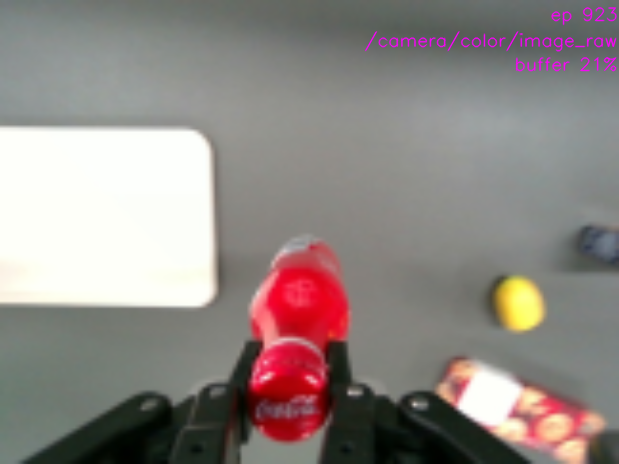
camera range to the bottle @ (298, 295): 0.154 m
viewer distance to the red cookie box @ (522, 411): 0.530 m
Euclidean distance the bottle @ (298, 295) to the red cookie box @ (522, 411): 0.538 m
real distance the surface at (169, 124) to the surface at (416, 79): 0.343 m
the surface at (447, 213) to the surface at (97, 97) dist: 0.515 m
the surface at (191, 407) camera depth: 0.103 m
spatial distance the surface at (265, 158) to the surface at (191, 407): 0.448 m
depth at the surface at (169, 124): 0.520 m
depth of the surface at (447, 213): 0.523 m
